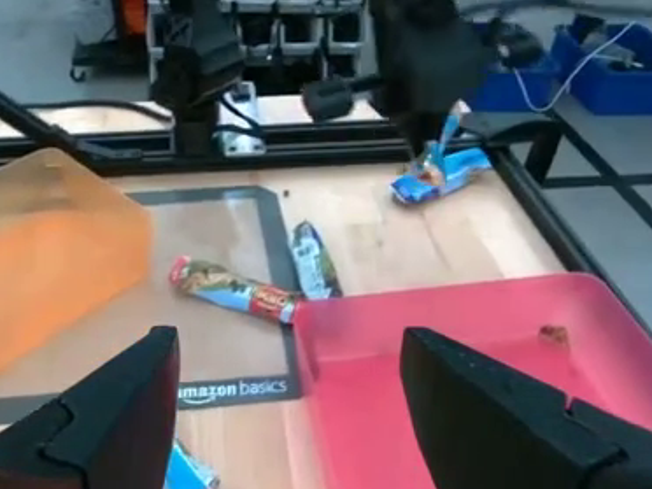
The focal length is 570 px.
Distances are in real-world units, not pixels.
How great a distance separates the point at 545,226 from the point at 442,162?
13.1 centimetres

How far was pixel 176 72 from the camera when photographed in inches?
23.56

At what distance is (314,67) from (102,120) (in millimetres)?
1720

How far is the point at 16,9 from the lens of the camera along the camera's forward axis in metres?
3.135

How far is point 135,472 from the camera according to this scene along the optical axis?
71mm

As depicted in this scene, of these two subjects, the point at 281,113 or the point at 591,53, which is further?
the point at 591,53

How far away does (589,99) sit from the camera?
106.49 inches

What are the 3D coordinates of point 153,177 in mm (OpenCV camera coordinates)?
(-207, -80, 657)

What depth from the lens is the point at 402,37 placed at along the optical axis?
42.1 cm

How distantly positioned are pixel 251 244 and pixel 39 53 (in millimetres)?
2710

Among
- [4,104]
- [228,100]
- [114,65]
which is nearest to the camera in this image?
[4,104]

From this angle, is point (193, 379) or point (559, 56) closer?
point (193, 379)

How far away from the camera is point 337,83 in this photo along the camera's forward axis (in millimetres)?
452

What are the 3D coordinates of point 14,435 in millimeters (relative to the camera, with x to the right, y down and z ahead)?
(-35, 21, 58)

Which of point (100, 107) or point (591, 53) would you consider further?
point (591, 53)

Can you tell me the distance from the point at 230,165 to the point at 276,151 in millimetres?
58

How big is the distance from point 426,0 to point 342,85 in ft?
0.271

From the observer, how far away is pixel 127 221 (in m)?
0.533

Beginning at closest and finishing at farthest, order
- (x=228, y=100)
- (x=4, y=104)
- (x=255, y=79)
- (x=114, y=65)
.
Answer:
(x=4, y=104) < (x=228, y=100) < (x=255, y=79) < (x=114, y=65)

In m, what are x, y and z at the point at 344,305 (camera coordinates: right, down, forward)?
(0.013, 0.048, 0.452)

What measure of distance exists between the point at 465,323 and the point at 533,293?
6.0 centimetres

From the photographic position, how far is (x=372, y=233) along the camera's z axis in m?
0.617

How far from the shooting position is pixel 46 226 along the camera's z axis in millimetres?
573
